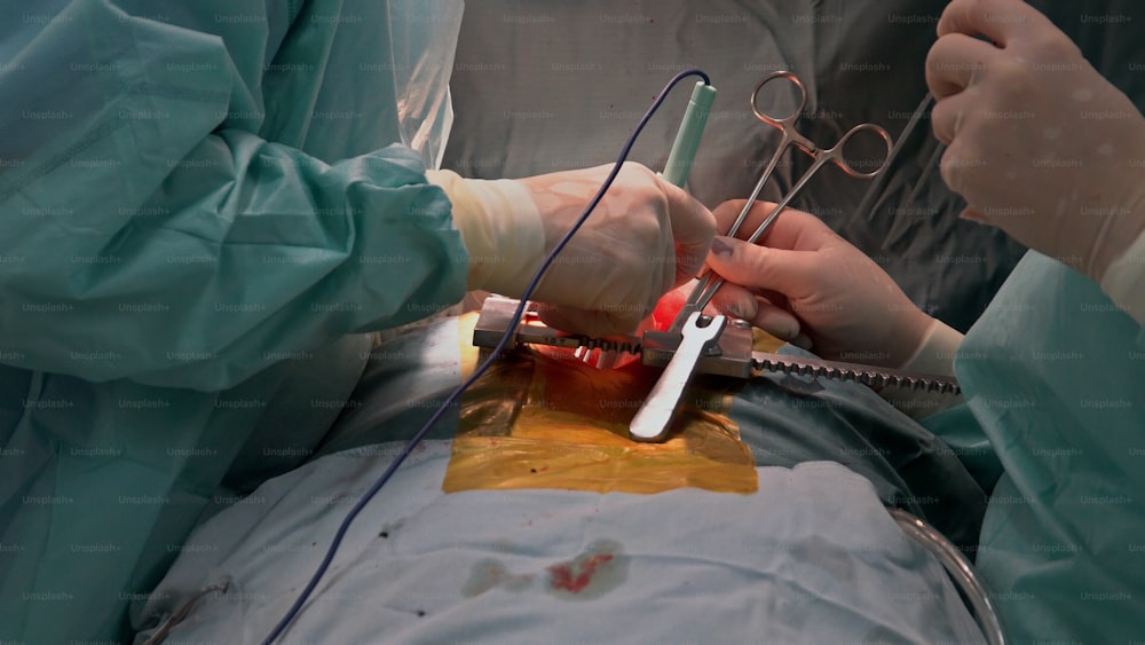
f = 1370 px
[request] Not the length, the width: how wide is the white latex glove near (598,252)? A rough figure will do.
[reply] Just about 11cm.
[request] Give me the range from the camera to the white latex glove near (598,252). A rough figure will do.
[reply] Roughly 96cm.
